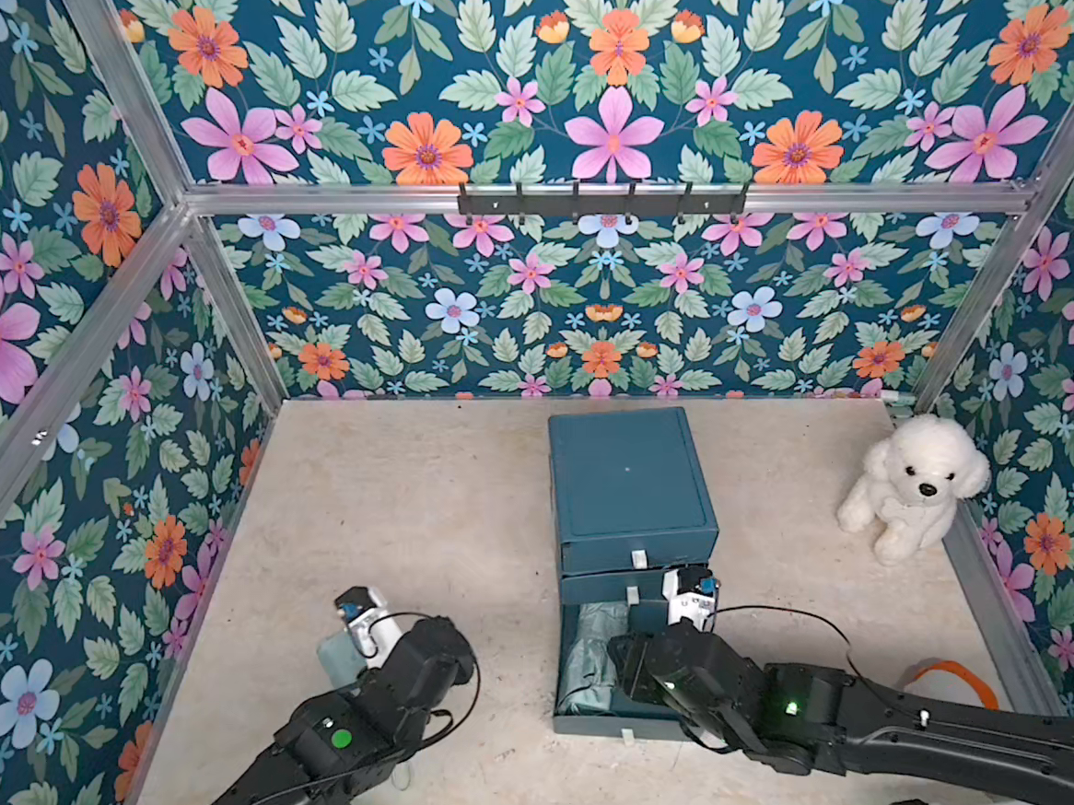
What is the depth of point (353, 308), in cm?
110.8
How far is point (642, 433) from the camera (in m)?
0.884
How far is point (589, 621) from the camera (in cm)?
89.5
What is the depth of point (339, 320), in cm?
114.1
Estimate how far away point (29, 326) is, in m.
0.713
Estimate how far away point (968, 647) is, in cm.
94.3
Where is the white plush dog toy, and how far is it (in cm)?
(915, 481), 90.6 cm
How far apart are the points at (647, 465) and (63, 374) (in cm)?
65.8
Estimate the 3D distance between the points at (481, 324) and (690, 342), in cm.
36.1
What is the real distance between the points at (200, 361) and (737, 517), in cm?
86.9
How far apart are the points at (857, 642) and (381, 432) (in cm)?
83.0
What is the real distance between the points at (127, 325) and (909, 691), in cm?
111.5
